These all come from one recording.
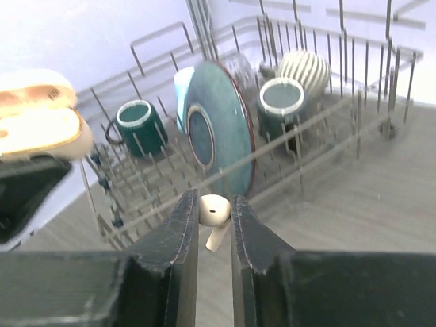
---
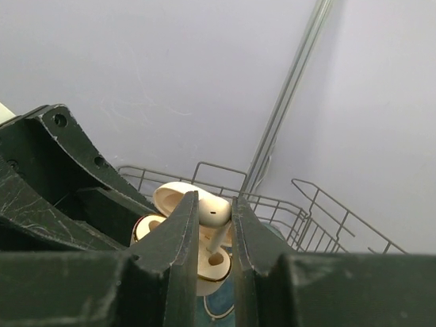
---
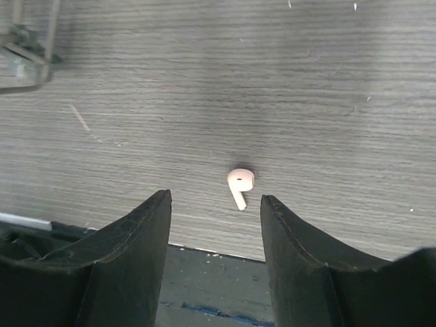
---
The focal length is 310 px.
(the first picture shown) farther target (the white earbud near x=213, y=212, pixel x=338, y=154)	pixel x=338, y=154
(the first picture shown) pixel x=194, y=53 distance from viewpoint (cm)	87.0
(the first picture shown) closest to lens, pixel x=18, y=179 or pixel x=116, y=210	pixel x=18, y=179
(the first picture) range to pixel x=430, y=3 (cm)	53.5
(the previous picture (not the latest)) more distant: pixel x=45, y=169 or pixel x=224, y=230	pixel x=45, y=169
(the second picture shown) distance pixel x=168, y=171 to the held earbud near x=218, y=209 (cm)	63.6
